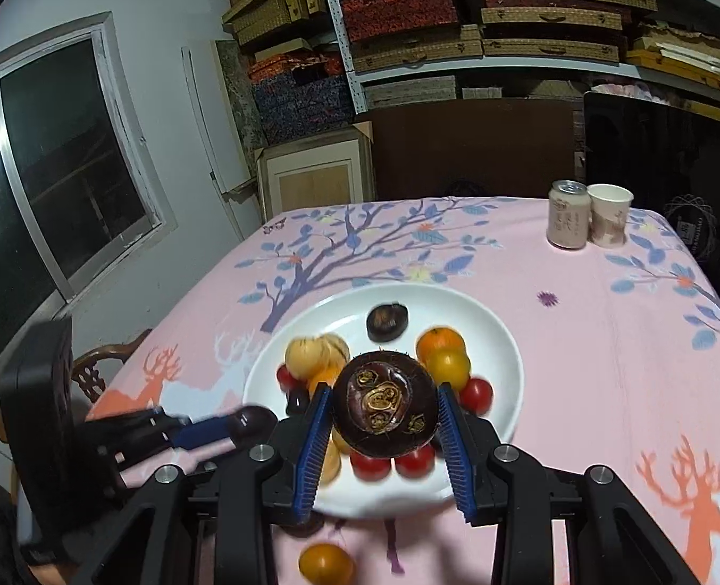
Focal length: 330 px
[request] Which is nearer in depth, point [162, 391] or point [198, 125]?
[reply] I'd say point [162, 391].
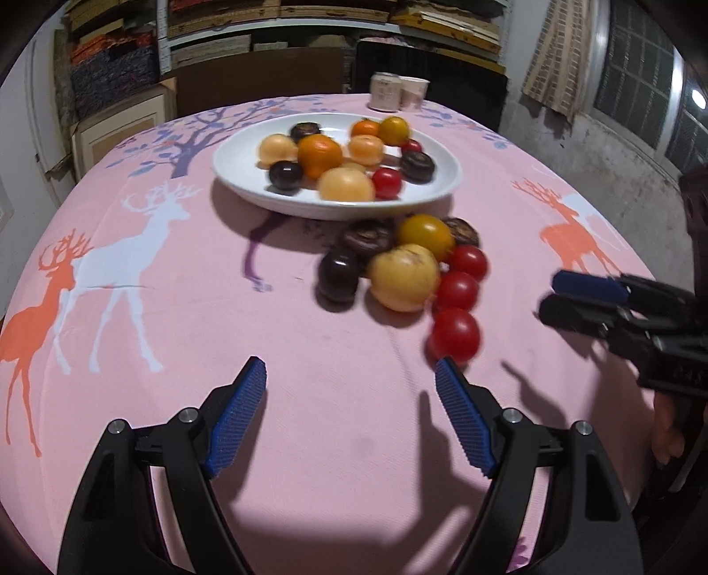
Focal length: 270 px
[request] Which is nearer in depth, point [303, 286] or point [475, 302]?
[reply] I'd say point [475, 302].
